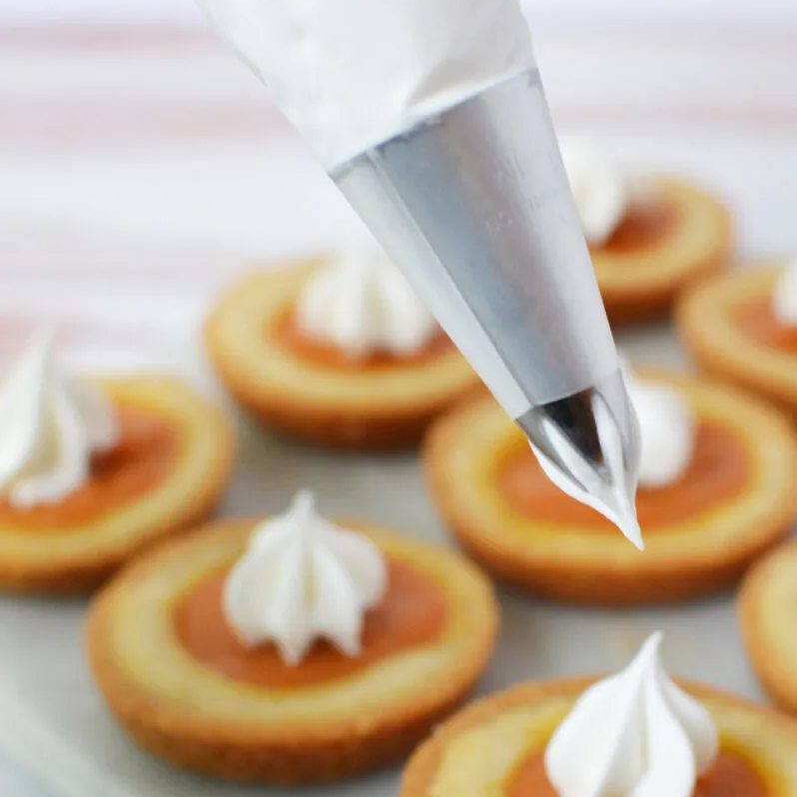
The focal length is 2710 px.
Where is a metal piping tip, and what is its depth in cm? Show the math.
Pixel: (590, 450)
Edge pixels: (566, 398), (638, 548)
Apparent span = sqrt((638 - 566)^2 + (548 - 398)^2) = 166 px
True span: about 1.9 cm
Depth = focal length * true span / apparent span = 2710 * 1.9 / 166 = 31.0 cm
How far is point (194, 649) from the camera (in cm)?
44.0
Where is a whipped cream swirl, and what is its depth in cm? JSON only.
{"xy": [630, 747], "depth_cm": 39.7}
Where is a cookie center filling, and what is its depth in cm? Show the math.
Pixel: (321, 662)
Edge pixels: (183, 644), (443, 620)
Apparent span = sqrt((443 - 183)^2 + (644 - 620)^2) = 261 px
True span: about 4.3 cm
Depth = focal length * true span / apparent span = 2710 * 4.3 / 261 = 44.6 cm
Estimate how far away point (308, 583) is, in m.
0.440
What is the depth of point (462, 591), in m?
0.457
